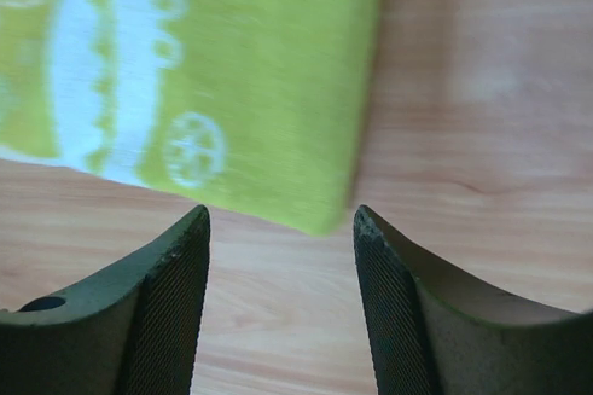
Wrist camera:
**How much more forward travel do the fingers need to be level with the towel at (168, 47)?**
8.4cm

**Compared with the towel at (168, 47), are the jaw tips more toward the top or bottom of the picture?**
bottom

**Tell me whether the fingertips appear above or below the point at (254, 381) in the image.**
above

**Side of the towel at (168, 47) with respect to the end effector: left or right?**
left

